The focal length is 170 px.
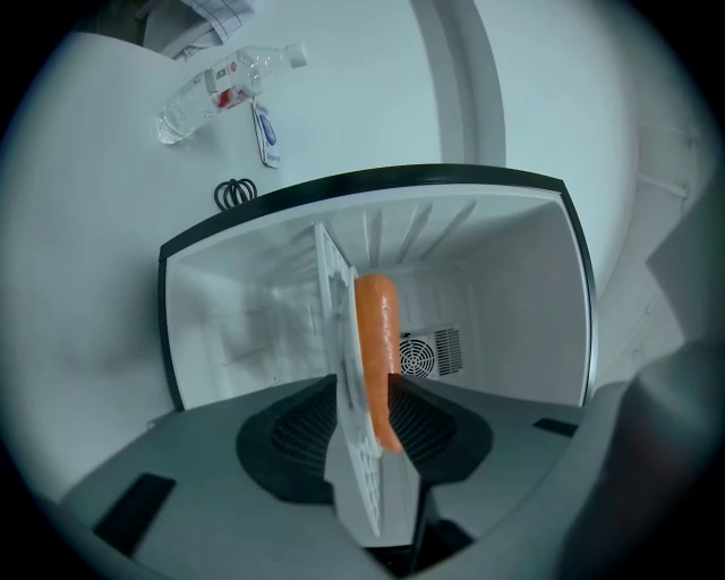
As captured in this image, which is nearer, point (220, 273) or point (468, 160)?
point (220, 273)

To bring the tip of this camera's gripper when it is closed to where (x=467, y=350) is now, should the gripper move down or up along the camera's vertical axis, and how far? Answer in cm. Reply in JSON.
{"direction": "down", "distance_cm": 6.3}

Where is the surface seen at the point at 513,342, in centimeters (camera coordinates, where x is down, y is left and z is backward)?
(7.5, -21.6, -19.4)

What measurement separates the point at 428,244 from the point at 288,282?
23.5 centimetres

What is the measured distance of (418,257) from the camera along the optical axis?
26.4 cm

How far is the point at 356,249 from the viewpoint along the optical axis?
0.643 ft

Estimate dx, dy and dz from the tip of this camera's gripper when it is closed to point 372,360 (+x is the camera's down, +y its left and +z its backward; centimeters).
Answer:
(0.3, 0.1, -2.1)

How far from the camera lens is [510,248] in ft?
0.582

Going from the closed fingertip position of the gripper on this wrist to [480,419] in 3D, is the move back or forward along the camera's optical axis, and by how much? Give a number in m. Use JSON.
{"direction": "back", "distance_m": 0.069}

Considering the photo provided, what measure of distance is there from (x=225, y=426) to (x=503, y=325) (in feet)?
1.022

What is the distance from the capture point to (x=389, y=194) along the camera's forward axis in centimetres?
11.1

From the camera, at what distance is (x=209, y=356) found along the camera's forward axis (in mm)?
154

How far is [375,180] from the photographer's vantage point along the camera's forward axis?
110mm

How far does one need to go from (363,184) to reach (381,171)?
0.058 ft

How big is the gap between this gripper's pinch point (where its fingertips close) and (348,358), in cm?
2.0

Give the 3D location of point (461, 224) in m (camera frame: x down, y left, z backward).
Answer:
(-0.069, -0.102, -0.157)

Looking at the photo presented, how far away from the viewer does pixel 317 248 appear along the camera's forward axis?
124 mm

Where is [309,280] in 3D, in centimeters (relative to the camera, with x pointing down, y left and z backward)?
(-1.9, 9.6, -29.8)

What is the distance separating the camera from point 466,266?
0.293 m

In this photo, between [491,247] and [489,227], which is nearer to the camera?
[489,227]

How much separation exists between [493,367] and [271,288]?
0.424 meters

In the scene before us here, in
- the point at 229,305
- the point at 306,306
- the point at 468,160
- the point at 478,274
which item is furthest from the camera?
the point at 468,160

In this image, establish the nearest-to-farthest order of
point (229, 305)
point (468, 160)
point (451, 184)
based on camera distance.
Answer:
point (451, 184) → point (229, 305) → point (468, 160)

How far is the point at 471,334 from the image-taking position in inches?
11.52

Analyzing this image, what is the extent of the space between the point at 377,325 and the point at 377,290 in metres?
0.029

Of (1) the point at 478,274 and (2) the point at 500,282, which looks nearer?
(2) the point at 500,282

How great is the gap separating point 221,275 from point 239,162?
332 mm
